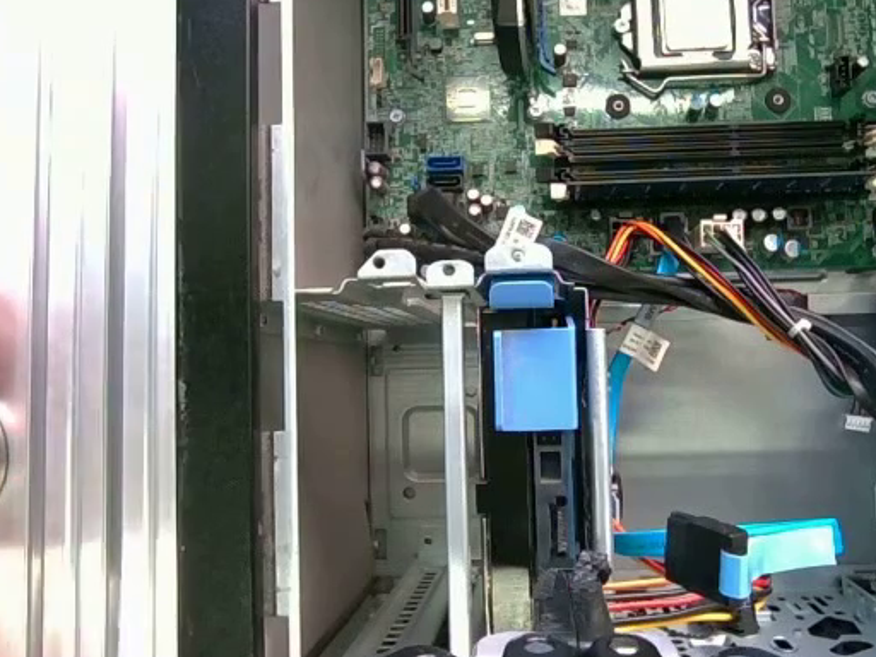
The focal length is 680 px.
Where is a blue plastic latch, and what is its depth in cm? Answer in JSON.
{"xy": [532, 360], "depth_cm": 17.5}
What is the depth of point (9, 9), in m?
0.35
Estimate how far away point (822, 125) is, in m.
0.31
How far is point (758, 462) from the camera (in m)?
0.33
